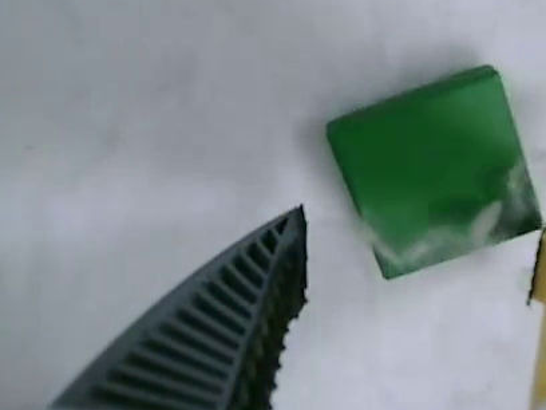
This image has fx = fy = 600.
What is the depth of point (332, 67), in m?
0.12
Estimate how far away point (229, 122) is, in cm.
12.5
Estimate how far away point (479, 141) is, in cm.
11.9
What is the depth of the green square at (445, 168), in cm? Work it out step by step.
Real size ≈ 3.5 cm
Endpoints: (352, 200), (519, 143)
Apparent size = √((519 - 352)² + (200 - 143)²) = 176 px
Distance from the camera = focal length · real size / apparent size = 600 · 3.5 / 176 = 11.9 cm
